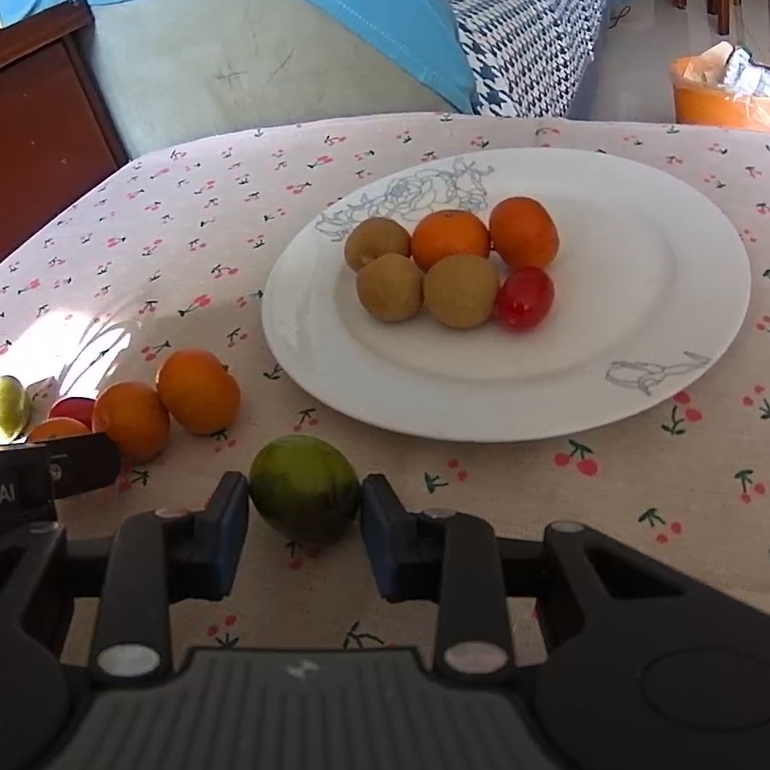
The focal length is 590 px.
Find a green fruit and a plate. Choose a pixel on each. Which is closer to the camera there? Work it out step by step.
Green fruit: at (306, 493), depth ≈ 13.9 cm
Plate: at (649, 271), depth ≈ 20.7 cm
Comparison: 13.9 < 20.7
Closer to the camera: green fruit
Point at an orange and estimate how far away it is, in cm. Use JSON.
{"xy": [451, 231], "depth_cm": 23.1}
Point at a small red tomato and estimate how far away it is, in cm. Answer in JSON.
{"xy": [527, 296], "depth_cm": 19.9}
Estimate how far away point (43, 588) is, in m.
0.071
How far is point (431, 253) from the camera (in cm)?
23.4
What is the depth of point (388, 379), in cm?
20.3
